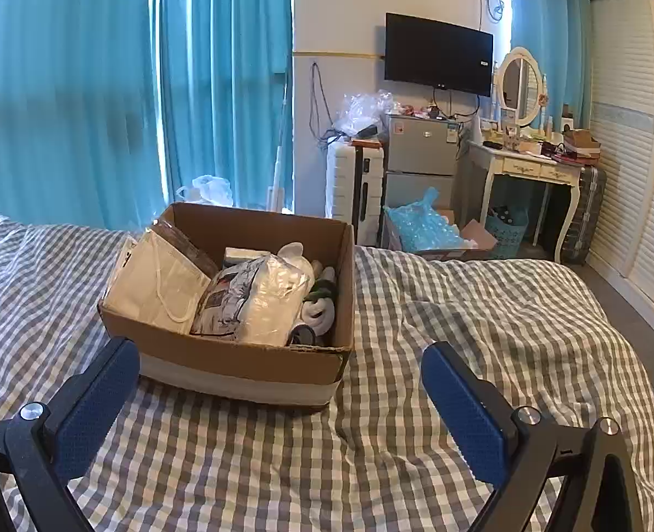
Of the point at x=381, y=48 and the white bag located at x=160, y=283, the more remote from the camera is the point at x=381, y=48.
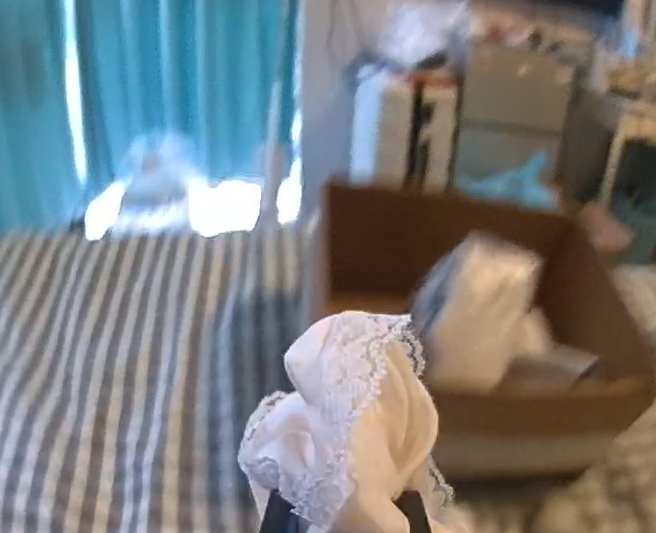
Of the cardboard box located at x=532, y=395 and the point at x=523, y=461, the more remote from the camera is the point at x=523, y=461.
